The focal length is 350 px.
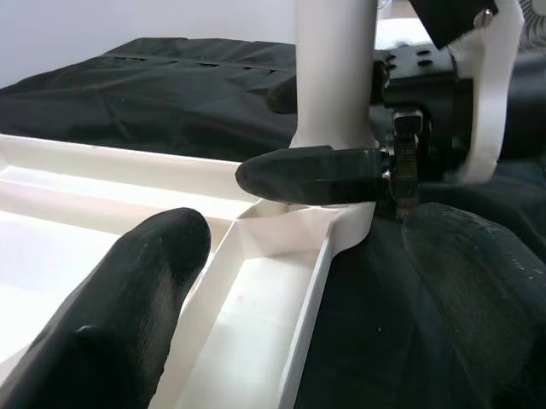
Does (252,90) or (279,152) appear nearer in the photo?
(279,152)

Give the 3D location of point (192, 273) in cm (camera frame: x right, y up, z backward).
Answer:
(-2.2, -1.8, -8.8)

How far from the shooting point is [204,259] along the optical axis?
0.319 feet

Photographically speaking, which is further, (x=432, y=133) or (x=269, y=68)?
(x=269, y=68)

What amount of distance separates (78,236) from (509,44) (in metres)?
0.238

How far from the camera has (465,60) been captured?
0.431 ft

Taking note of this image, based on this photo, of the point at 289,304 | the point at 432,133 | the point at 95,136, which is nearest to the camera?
the point at 432,133

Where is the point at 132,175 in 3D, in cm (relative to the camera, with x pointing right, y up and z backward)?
(-10.4, 2.0, -24.9)

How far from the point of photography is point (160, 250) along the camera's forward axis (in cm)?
7.3

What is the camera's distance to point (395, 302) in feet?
0.558

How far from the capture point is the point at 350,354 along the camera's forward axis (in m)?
0.153

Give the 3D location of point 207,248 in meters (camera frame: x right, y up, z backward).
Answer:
(-0.020, -0.013, -0.100)

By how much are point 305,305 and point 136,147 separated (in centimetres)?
21.8

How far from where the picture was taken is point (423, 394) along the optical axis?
0.138 m

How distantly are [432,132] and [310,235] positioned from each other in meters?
0.079

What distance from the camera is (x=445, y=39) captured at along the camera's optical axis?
0.407 ft

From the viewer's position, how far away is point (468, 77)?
5.19 inches

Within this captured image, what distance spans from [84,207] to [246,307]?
12.4cm

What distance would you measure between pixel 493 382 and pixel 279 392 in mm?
76

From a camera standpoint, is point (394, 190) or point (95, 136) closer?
point (394, 190)

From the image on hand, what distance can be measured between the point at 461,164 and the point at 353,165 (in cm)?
4.7

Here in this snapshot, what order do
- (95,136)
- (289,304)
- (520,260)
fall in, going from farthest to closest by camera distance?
(95,136), (289,304), (520,260)

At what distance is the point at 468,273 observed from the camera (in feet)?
0.227
